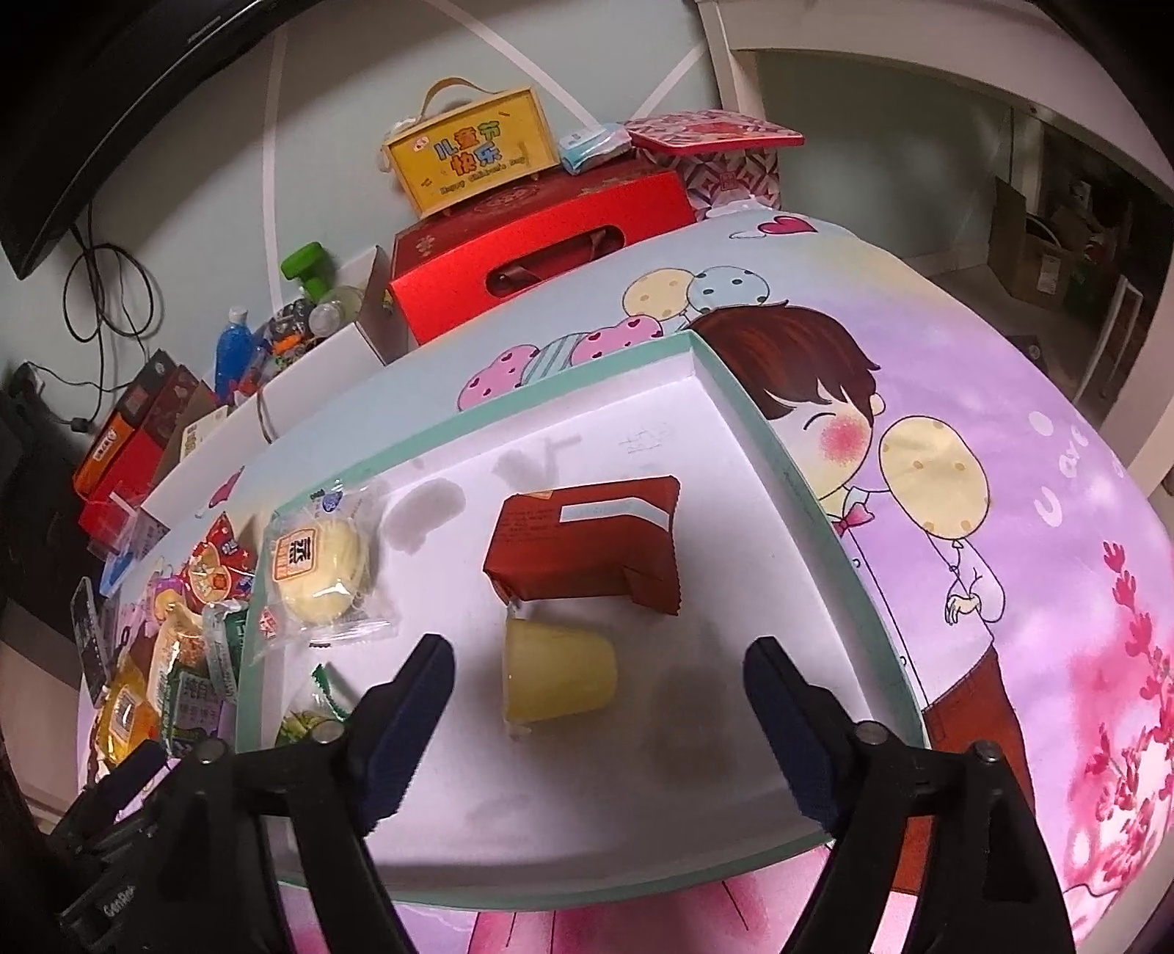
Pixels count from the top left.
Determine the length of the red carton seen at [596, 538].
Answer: Best guess, 2.9 inches.
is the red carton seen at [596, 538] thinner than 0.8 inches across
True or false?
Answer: False.
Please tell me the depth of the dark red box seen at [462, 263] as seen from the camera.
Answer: 15.3 inches, roughly.
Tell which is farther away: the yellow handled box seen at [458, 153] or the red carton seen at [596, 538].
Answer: I'd go with the yellow handled box.
